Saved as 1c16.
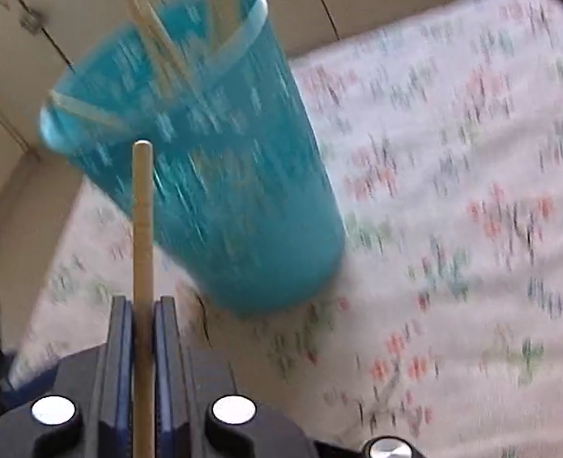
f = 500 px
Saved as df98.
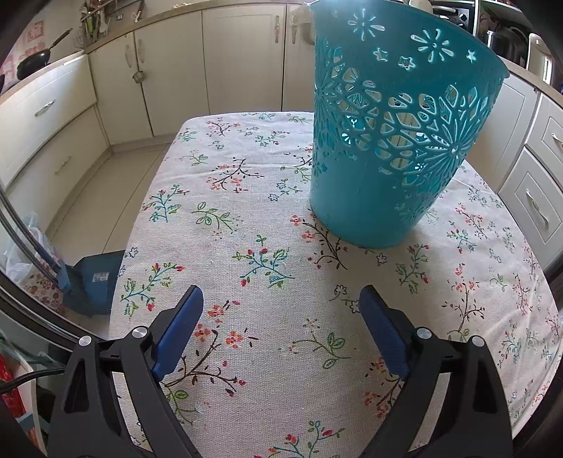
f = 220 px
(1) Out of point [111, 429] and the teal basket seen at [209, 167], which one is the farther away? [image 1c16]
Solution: teal basket seen at [209, 167]
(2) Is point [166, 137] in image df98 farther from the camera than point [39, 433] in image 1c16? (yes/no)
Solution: yes
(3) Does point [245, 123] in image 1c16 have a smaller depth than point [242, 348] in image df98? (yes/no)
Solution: no
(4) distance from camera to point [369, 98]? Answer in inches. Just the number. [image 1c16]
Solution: 15.5
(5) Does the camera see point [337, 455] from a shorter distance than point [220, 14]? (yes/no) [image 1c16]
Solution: yes
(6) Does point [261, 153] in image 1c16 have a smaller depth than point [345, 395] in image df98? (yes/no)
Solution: no
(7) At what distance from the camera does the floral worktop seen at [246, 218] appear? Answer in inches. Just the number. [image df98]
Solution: 6.8
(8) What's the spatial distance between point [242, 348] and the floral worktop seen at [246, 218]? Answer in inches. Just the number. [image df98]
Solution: 3.9
